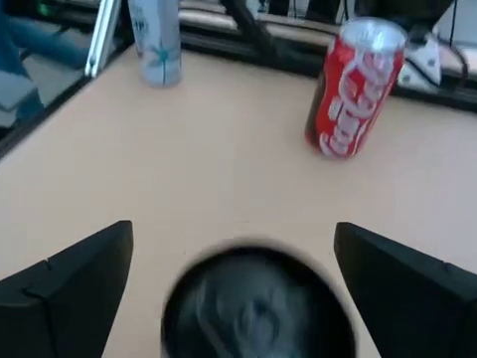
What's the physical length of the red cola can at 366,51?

5.2 in

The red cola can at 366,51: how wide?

2.4 in

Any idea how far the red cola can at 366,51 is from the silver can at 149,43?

9.5 in

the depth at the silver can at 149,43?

15.2 in

